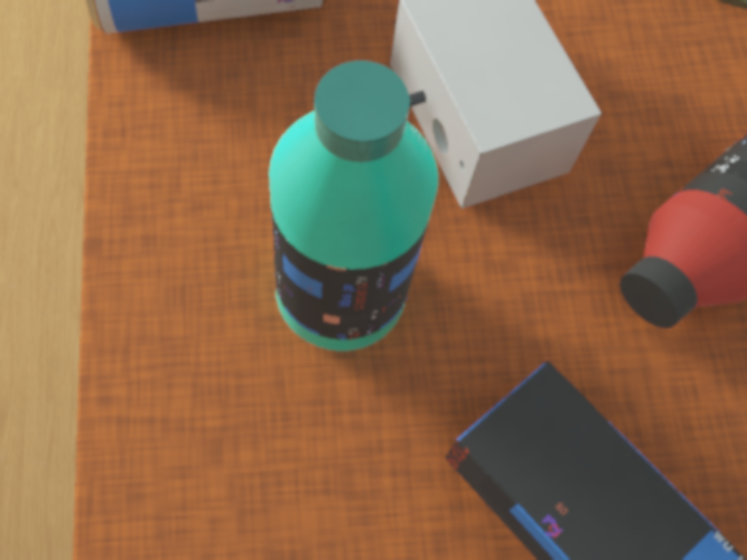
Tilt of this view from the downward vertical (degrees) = 24
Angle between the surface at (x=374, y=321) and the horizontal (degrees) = 90
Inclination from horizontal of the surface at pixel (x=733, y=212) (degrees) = 6
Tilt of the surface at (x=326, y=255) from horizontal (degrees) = 90
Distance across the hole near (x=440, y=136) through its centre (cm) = 1.8
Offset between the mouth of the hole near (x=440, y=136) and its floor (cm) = 0.4
